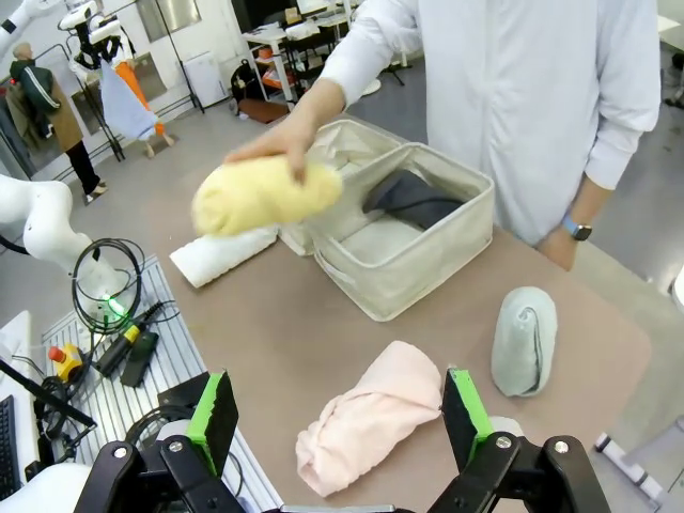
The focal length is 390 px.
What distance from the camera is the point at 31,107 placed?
8.229ft

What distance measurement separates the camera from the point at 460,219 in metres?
0.58

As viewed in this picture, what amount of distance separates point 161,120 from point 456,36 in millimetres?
4218

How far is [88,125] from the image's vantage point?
10.902 ft

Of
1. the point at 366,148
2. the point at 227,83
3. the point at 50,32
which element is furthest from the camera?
the point at 227,83

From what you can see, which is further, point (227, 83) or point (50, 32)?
point (227, 83)

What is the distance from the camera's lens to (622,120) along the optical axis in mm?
448

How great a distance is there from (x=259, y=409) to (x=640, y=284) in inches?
72.92

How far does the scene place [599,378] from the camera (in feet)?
1.57

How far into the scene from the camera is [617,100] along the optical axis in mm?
436

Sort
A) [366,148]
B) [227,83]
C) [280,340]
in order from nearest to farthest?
[280,340]
[366,148]
[227,83]

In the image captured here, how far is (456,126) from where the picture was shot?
27.21 inches

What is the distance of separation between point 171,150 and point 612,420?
385.0 centimetres

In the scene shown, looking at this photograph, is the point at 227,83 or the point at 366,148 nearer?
the point at 366,148

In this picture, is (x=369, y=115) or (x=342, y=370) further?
(x=369, y=115)

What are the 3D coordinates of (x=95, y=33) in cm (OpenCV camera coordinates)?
(-53.6, -50.2, 60.7)

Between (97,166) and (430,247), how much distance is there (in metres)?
4.37

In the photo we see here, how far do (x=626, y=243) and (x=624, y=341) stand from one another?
1597 millimetres

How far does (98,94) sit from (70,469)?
4025mm

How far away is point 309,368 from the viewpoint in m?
0.60

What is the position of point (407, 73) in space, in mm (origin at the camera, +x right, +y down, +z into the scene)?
(647, -1913, 3498)

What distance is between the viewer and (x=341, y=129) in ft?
2.92

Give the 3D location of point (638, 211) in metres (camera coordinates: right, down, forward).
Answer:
(1.743, -0.320, 1.795)
